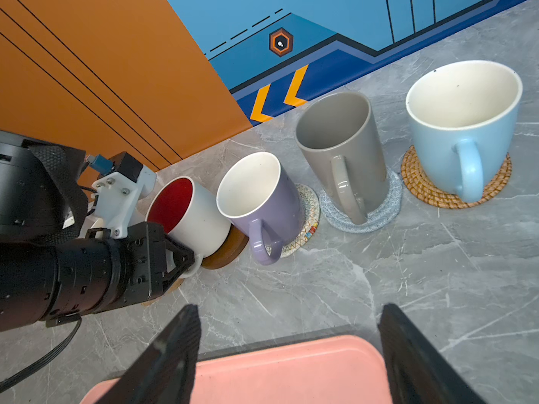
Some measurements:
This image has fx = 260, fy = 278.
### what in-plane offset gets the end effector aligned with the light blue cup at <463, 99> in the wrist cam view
Right: 170mm, up: 33mm.

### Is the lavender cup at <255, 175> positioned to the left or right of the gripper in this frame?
Left.

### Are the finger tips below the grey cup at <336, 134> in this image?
Yes.

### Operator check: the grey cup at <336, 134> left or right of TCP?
Right.

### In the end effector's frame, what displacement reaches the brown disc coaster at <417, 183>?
Right: 150mm, down: 62mm, forward: 201mm.

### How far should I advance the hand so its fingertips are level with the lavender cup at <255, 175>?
244mm.

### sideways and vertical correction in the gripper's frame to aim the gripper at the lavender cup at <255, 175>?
Left: 48mm, down: 73mm.

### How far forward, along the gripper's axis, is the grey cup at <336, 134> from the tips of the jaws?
225mm.

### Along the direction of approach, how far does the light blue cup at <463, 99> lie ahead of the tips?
191mm.

